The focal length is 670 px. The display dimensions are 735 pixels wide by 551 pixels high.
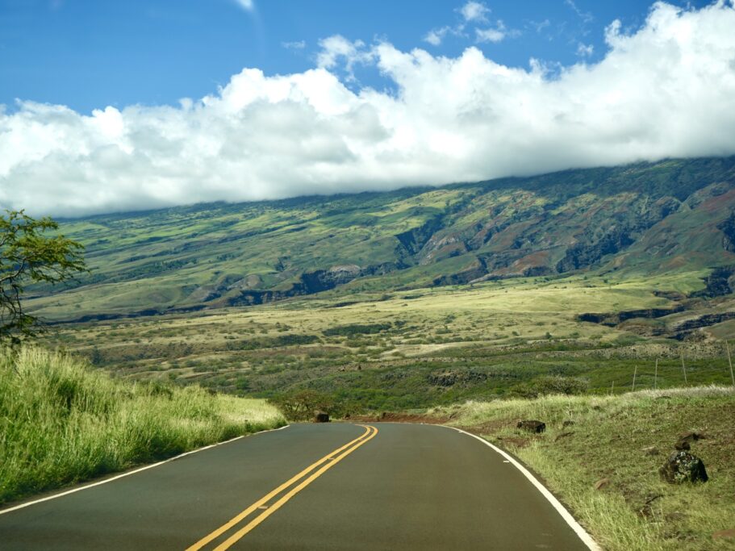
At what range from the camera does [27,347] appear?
16.9 meters

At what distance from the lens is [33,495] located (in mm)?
10638

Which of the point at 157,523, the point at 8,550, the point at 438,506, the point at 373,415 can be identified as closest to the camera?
the point at 8,550

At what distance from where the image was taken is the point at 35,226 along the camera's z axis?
26280 millimetres

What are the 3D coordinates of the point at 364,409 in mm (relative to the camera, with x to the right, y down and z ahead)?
(-285, 12359, 61767)

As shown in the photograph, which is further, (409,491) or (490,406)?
(490,406)

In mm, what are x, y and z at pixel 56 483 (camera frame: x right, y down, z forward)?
(-5332, 3577, 11609)

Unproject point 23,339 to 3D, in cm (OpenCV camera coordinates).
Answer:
(-1220, 227, 2403)

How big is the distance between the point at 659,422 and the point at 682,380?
45049mm

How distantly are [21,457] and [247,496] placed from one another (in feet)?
14.2

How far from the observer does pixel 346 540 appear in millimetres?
7901

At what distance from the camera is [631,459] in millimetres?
13938

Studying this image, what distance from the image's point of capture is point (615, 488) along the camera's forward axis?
11820 mm

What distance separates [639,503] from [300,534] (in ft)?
18.7

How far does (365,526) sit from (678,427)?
10.2 meters

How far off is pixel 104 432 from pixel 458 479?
747cm

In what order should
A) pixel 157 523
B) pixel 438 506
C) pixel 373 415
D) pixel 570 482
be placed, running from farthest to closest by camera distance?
pixel 373 415
pixel 570 482
pixel 438 506
pixel 157 523

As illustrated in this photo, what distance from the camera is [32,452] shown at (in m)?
12.1

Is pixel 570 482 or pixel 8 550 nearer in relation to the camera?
pixel 8 550

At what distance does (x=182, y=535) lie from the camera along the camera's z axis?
26.2ft

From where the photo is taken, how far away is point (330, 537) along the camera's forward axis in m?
8.03

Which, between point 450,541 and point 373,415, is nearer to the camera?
point 450,541

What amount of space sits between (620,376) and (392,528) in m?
62.8
